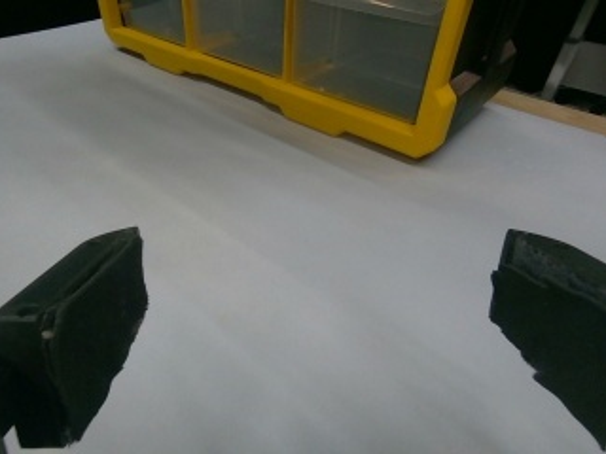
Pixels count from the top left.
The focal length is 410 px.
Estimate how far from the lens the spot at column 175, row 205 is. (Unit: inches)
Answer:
Looks like 10 inches.
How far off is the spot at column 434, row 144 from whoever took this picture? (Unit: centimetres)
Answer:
Somewhere near 28 centimetres.
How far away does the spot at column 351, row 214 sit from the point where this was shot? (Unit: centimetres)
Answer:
I'd estimate 25 centimetres.
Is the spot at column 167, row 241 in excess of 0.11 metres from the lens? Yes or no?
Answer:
yes
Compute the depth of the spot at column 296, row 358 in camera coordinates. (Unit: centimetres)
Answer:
I'd say 17 centimetres.
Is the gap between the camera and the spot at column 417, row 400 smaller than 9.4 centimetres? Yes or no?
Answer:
no
